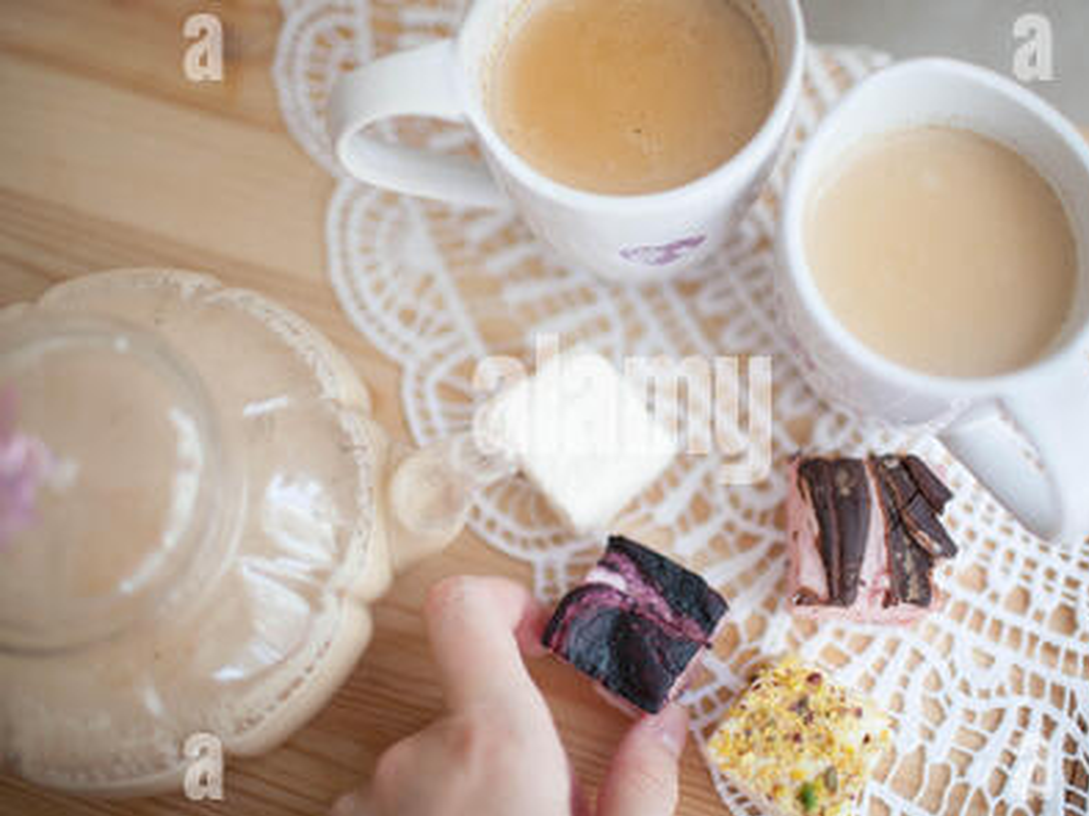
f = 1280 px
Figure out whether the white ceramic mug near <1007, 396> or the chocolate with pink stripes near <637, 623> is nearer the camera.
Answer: The white ceramic mug, I think.
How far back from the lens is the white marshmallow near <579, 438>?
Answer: Close to 31.3 cm.
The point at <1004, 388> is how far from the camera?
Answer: I'd say 26.3 cm.
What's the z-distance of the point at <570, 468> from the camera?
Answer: Approximately 31.2 cm.
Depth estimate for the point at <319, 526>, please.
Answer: Depth: 28.5 cm.
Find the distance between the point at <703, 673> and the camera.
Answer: I'd estimate 32.2 cm.
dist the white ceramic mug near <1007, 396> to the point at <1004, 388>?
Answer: Straight line: 0.2 cm.
